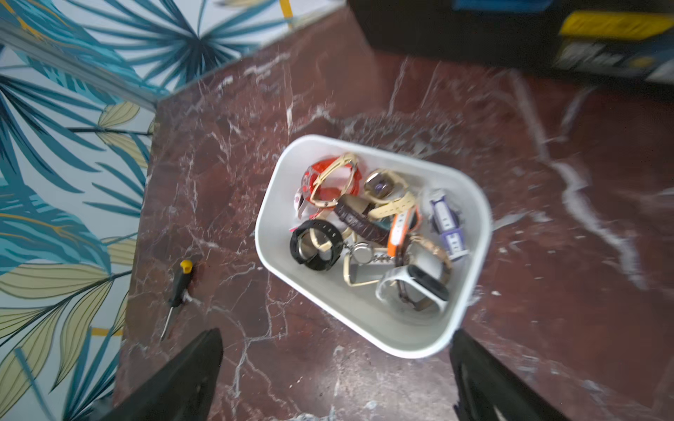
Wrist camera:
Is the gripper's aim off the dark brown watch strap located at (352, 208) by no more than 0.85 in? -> no
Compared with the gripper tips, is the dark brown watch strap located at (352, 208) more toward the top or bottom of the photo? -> top
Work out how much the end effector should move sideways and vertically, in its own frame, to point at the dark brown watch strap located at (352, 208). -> right: 2.2 cm, down: 3.3 cm
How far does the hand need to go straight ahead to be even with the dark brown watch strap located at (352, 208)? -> 17.8 cm
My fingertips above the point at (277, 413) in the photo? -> yes
